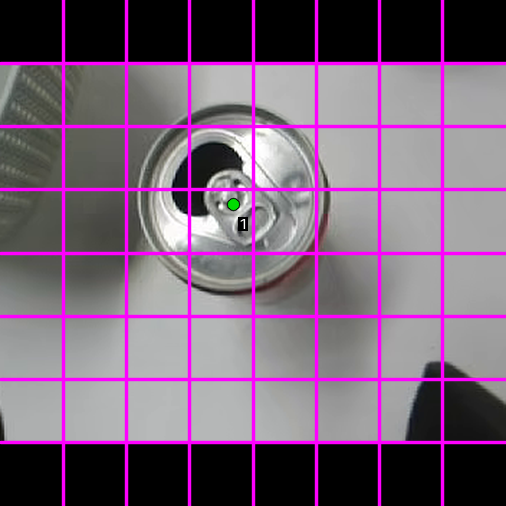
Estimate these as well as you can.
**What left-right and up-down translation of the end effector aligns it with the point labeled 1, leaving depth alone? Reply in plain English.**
Approximately 0.8 centimetres to the right and 1.4 centimetres up.

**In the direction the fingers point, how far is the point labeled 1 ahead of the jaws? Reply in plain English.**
About 7.9 centimetres, forward only.

